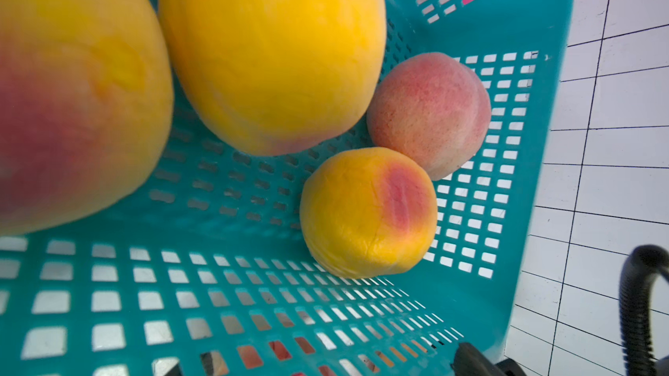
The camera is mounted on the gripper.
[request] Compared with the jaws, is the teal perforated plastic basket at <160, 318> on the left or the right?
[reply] left
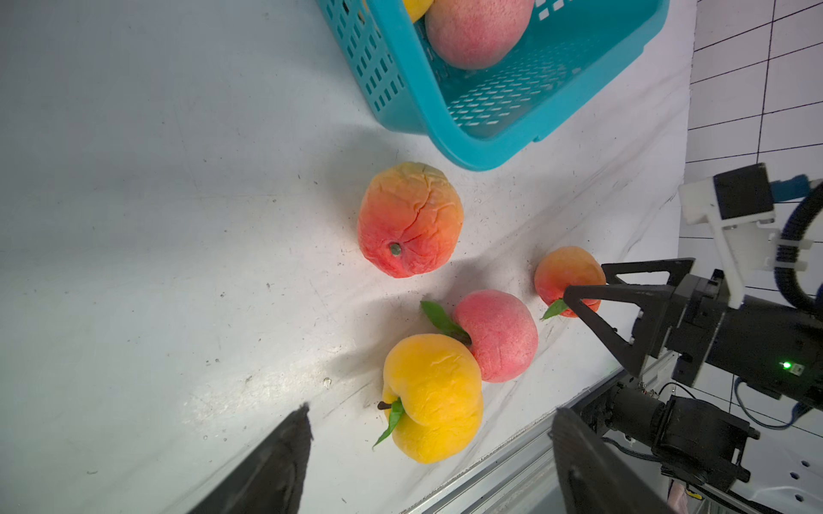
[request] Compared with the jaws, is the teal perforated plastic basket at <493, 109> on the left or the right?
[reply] right
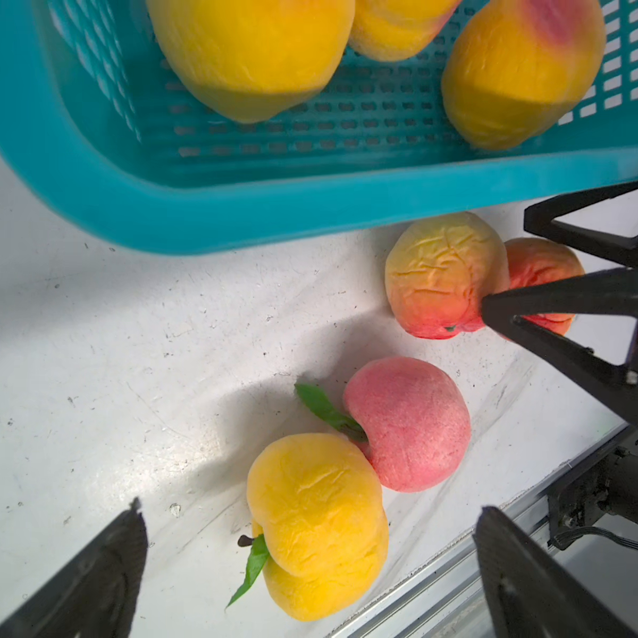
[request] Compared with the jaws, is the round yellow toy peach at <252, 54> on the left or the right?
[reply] left
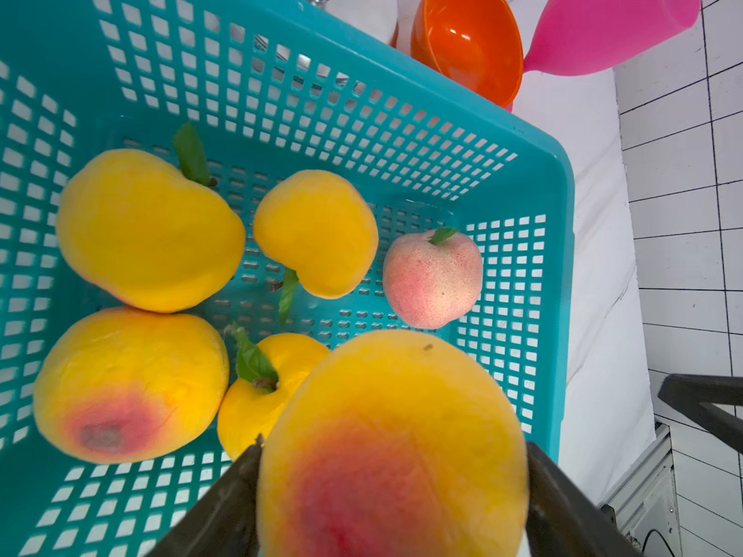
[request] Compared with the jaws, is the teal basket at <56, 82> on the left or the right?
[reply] left
